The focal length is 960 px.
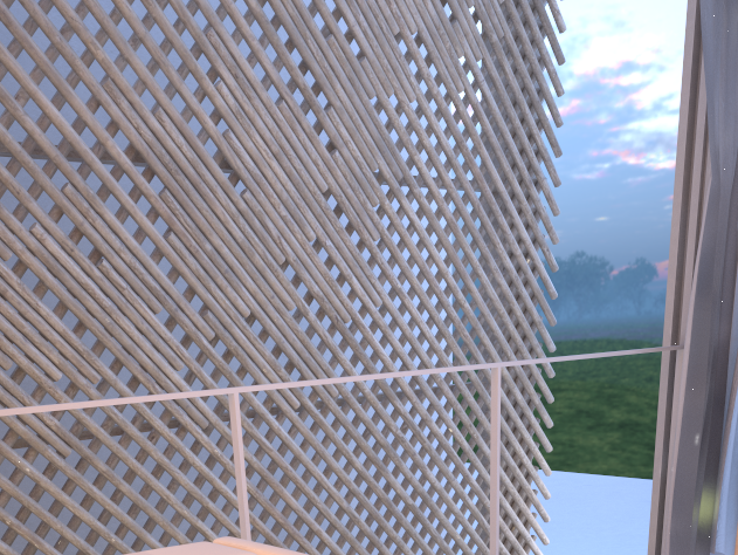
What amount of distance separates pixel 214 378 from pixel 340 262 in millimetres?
675

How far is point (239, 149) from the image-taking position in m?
3.57

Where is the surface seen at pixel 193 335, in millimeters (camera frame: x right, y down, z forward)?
(-568, 167, 3364)

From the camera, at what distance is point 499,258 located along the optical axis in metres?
4.57

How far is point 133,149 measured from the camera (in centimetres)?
335

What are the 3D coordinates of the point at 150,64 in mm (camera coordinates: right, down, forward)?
(-659, -578, 3431)

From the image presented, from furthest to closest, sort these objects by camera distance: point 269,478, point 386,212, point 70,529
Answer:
point 386,212 > point 269,478 > point 70,529

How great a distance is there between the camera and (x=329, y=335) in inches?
150

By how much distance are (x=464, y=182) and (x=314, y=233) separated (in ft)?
2.81

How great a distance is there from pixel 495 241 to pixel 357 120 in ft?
2.89

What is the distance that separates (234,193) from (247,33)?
457 mm

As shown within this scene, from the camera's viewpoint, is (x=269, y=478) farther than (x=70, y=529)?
Yes

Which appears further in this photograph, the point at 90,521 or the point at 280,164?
the point at 280,164

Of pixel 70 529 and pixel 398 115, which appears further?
pixel 398 115

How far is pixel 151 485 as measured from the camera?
10.4 feet

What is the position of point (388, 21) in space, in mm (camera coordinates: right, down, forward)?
(62, -805, 4112)

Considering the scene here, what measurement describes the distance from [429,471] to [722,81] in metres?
2.32

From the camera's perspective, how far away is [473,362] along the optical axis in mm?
4491

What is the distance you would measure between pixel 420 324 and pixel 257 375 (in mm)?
870

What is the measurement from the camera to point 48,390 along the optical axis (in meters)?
2.97

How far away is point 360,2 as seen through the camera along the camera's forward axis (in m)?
4.01

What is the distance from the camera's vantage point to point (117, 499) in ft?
10.3

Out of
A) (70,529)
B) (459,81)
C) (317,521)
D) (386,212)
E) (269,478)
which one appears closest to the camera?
(70,529)
